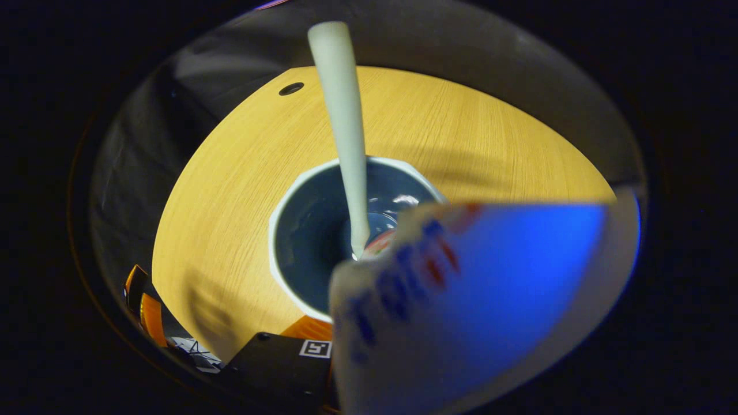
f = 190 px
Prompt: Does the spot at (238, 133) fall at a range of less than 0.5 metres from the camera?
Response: Yep

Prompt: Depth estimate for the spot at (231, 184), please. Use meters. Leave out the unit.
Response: 0.25

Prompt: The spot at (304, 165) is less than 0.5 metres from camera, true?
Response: Yep

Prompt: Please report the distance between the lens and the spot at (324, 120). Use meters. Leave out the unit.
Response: 0.25

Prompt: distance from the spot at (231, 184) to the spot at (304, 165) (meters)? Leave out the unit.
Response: 0.15

